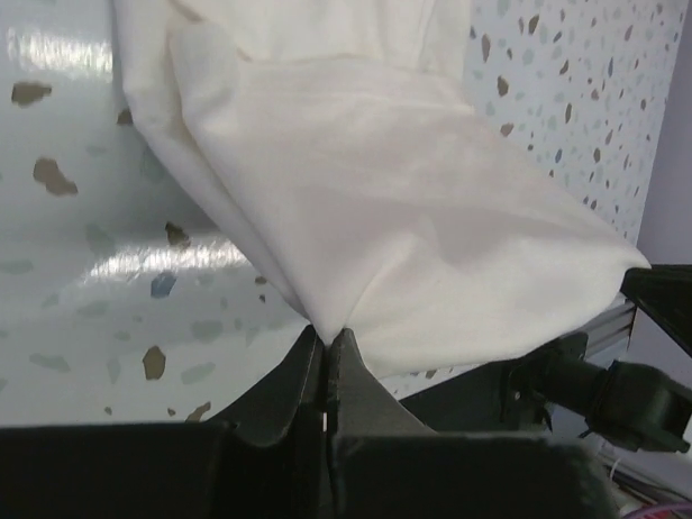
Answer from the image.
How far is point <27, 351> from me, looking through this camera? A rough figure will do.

8 inches

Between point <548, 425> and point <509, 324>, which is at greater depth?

point <548, 425>

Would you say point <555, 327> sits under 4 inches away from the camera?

no

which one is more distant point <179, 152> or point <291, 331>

point <291, 331>

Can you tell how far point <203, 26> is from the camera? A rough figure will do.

8 inches

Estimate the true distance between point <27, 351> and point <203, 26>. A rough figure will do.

7 inches

